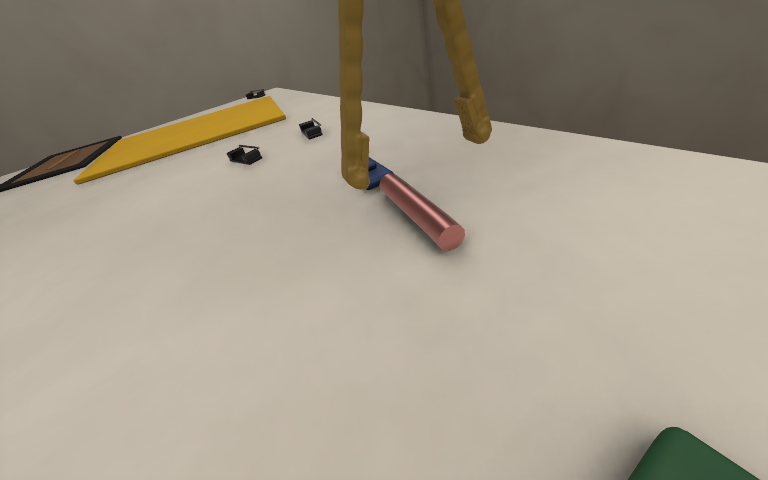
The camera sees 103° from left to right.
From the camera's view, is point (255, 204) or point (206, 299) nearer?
point (206, 299)

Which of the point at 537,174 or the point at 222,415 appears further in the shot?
the point at 537,174

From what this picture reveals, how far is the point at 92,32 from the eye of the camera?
1480mm

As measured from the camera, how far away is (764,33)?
1.180 metres

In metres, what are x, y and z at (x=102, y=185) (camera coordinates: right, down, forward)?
(-0.584, -0.113, 0.637)

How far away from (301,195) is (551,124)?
212.7 cm

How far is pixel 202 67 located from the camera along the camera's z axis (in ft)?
5.806

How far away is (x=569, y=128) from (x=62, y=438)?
2.368 m

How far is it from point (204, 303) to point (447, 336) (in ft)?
0.710

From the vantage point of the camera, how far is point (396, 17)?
7.545ft

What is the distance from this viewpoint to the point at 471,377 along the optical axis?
0.177 meters

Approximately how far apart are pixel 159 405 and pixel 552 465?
0.234 metres

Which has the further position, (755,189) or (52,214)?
(52,214)

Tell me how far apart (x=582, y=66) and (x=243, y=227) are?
2086 millimetres

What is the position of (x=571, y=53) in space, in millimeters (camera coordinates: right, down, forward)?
(1055, -1050, 1728)

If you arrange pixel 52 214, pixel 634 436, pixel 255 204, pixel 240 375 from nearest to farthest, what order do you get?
pixel 634 436 < pixel 240 375 < pixel 255 204 < pixel 52 214

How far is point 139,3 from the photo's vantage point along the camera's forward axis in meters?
1.529

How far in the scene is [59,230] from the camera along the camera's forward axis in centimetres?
48.6

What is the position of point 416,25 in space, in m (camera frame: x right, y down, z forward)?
(0.256, -1.688, 2.417)

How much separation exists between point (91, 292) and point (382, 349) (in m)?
0.335

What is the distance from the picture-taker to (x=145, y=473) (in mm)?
171

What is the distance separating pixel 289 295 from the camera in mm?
262

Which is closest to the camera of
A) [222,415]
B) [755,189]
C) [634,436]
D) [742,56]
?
[634,436]
